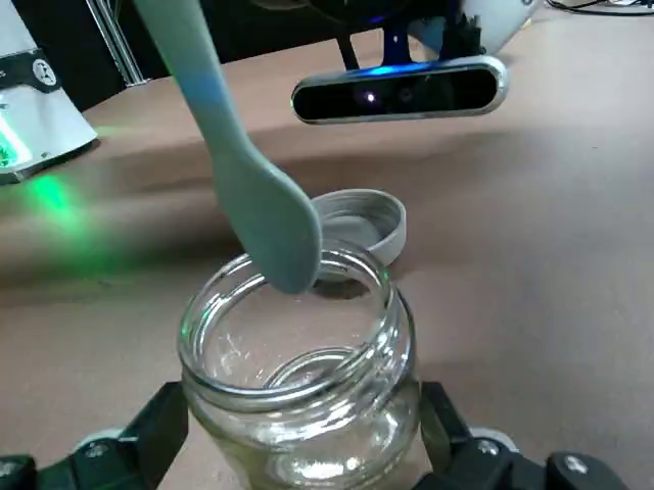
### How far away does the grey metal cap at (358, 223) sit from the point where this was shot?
Roughly 0.282 m.

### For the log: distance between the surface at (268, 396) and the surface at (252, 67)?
About 1.035 m, straight-line.

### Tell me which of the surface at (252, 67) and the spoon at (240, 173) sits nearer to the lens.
the spoon at (240, 173)

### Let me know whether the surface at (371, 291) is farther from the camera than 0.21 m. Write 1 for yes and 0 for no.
0

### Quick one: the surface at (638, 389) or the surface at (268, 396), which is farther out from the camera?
That's the surface at (638, 389).

